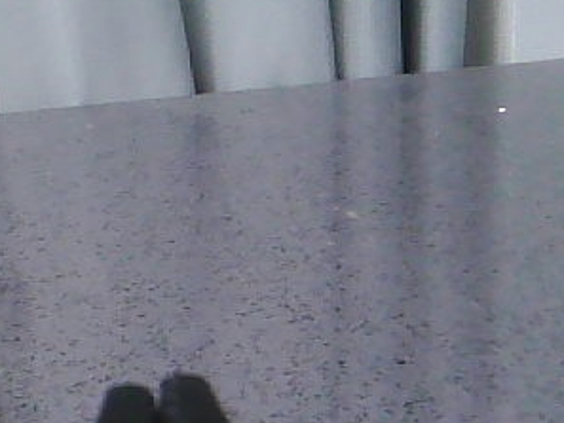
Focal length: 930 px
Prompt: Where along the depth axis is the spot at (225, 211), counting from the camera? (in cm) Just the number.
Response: 47.9

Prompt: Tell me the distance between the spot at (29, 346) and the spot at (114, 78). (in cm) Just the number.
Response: 38.6

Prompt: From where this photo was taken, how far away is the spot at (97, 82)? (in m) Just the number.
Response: 0.705

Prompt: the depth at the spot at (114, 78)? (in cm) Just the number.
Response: 70.5

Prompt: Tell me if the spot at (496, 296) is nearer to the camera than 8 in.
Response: No

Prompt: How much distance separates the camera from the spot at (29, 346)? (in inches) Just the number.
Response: 13.9

